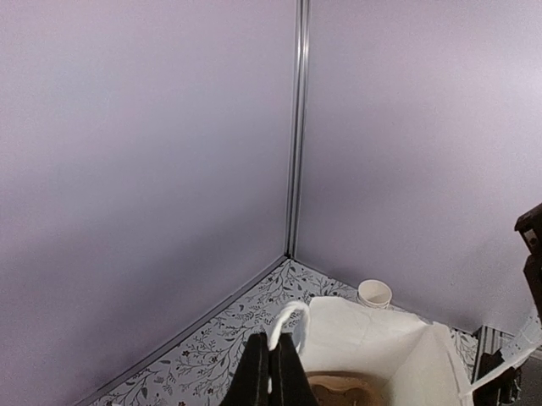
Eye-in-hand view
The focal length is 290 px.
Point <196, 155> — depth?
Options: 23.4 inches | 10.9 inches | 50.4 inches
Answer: 23.4 inches
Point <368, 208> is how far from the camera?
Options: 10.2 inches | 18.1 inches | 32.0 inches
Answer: 32.0 inches
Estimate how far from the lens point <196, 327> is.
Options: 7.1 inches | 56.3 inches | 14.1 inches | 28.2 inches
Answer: 28.2 inches
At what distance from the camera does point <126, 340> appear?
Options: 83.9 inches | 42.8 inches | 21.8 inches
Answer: 21.8 inches
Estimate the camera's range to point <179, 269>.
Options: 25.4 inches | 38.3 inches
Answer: 25.4 inches
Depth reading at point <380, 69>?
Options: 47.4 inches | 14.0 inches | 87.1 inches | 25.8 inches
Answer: 25.8 inches
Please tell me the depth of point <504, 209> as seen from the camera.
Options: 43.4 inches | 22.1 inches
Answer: 22.1 inches
